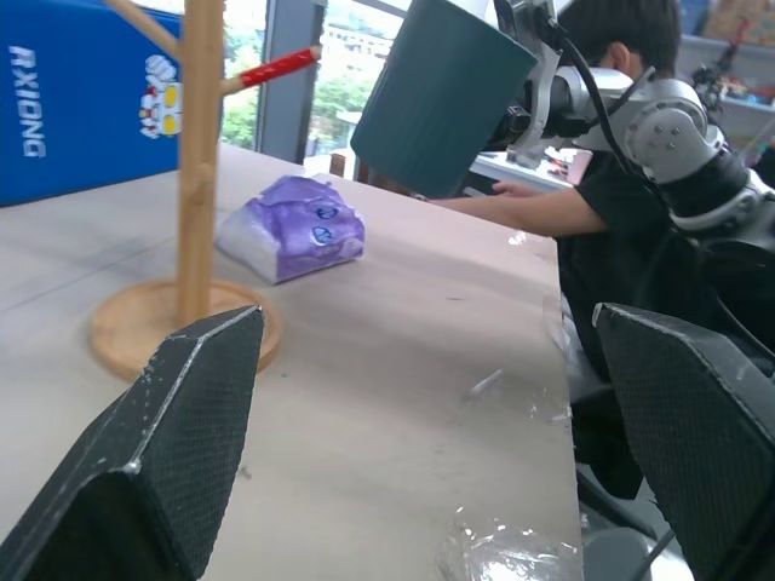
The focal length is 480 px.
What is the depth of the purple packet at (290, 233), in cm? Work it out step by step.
Real size ~ 8.5 cm
Opposite edges: (261, 192), (317, 270)
Apparent size = sqrt((317 - 261)**2 + (270 - 192)**2) = 96 px
Depth = focal length * real size / apparent size = 480 * 8.5 / 96 = 42.5 cm
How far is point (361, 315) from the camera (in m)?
0.402
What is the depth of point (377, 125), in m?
0.302
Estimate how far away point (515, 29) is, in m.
0.313
